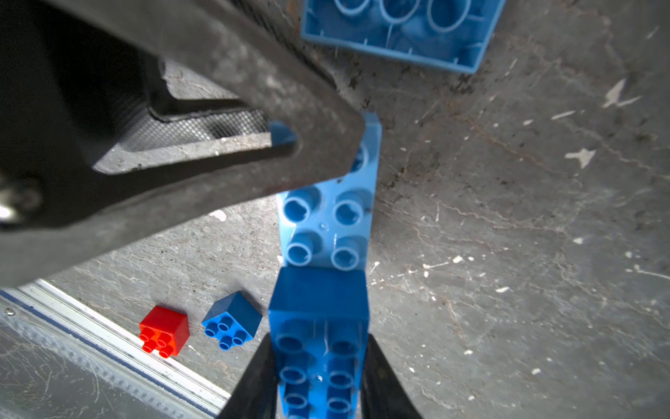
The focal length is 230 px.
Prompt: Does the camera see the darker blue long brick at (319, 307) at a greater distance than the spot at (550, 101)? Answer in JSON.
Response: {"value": false}

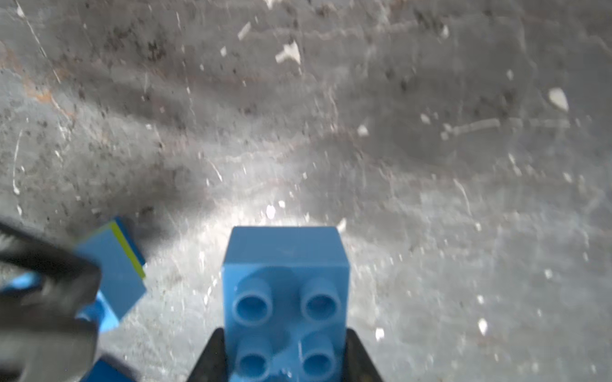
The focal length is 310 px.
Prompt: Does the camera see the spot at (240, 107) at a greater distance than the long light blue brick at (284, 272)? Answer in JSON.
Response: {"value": true}

